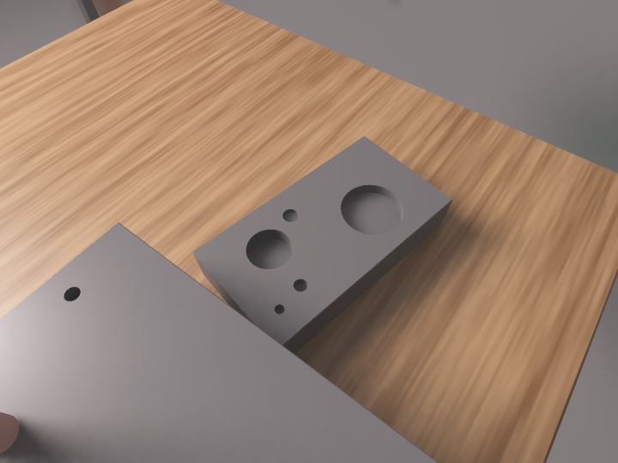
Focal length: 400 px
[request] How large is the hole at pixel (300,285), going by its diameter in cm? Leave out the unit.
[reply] 0.8
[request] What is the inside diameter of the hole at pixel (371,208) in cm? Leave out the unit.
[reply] 4.1
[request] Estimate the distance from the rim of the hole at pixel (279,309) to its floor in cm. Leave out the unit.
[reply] 0.5
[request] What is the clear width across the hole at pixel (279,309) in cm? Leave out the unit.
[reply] 0.6
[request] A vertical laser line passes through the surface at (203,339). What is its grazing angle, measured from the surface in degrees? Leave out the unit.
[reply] 90
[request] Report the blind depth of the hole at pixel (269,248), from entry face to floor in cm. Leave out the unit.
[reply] 1.1
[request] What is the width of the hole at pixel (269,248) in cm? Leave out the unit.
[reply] 2.9
